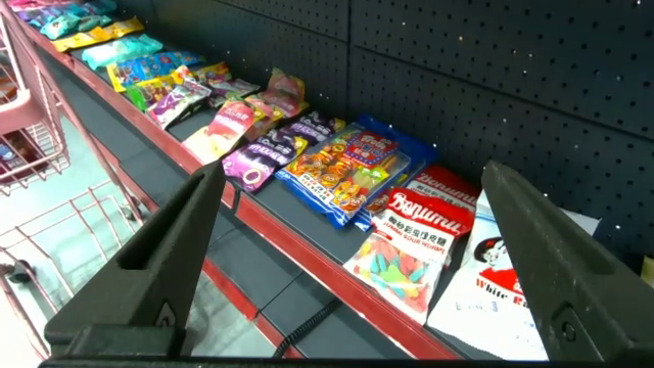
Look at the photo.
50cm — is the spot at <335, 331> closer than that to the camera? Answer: no
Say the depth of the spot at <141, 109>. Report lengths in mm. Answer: That's 783mm.
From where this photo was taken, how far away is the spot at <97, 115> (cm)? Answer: I'd say 150.4cm.
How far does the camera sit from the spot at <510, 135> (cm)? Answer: Estimated at 51.8cm.
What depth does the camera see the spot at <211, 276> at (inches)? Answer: Estimated at 38.0in.
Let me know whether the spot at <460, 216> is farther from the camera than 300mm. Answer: yes
